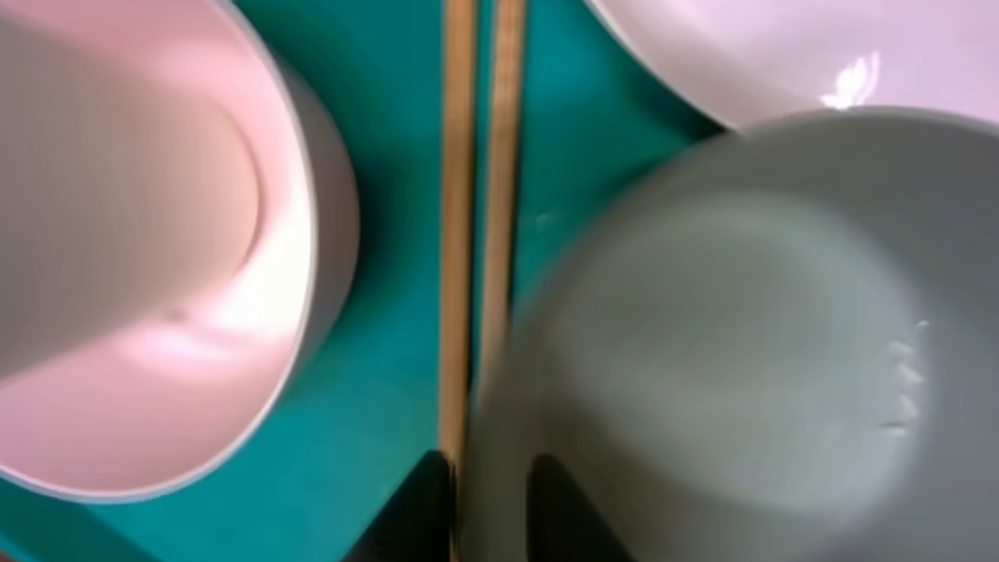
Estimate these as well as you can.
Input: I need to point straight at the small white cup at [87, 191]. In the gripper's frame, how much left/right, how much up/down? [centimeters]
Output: Left 6.7 centimeters, then up 4.2 centimeters.
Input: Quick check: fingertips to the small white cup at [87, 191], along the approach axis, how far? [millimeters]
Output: About 22 millimeters.
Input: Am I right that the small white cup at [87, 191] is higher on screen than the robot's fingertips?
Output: Yes.
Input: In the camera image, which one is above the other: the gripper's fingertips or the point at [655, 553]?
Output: The gripper's fingertips.
